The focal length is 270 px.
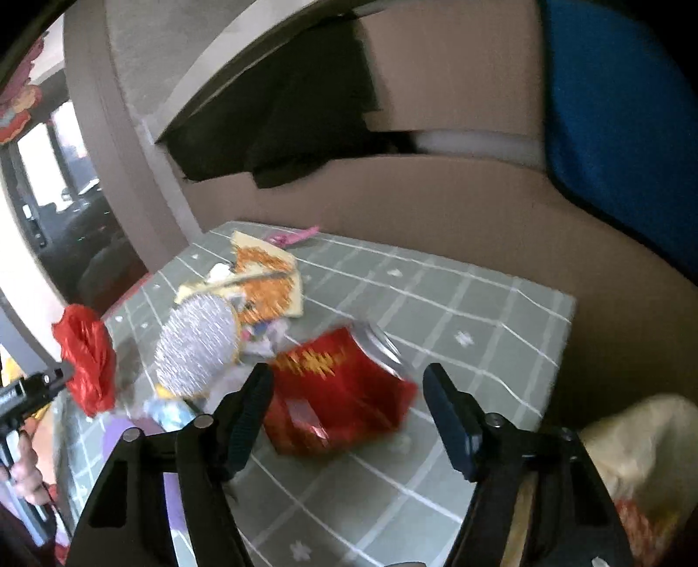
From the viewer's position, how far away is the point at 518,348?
7.21 inches

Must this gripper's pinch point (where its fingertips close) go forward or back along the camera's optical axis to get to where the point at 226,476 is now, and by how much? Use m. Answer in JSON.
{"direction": "back", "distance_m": 0.070}

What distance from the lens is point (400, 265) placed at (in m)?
0.29

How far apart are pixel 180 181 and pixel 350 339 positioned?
2.749ft

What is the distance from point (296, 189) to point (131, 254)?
1.15 metres

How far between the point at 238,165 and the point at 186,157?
0.812ft

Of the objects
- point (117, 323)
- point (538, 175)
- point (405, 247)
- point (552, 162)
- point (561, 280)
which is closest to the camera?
point (552, 162)

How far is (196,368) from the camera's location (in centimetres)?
20.7

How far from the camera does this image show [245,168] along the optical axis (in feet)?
1.33

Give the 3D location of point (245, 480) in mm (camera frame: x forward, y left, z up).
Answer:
(152, 75, -135)

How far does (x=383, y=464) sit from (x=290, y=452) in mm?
60

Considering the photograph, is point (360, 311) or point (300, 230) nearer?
point (360, 311)

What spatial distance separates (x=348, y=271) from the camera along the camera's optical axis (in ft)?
1.00

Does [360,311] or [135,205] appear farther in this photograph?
[135,205]

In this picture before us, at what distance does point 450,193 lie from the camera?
233mm

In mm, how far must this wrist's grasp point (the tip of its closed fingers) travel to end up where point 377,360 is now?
33

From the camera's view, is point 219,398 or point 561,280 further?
point 561,280

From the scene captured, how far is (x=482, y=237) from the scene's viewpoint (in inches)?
9.43

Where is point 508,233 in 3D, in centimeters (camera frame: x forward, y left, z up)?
(21.6, -15.2, 5.9)

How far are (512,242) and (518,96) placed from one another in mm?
137

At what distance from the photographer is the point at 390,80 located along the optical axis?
184mm

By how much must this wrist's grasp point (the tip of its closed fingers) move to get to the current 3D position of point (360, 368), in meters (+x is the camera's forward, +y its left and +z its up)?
(0.034, -0.007, -0.009)

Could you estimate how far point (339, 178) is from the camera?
0.31 meters

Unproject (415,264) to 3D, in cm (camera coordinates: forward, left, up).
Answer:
(28.6, -7.5, 3.4)

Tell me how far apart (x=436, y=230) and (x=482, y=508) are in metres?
0.27

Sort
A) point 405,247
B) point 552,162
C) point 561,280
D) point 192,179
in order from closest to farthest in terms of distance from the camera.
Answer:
point 552,162, point 561,280, point 405,247, point 192,179

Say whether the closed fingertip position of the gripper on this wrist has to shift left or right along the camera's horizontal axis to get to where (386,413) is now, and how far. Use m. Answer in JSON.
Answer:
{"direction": "right", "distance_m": 0.023}
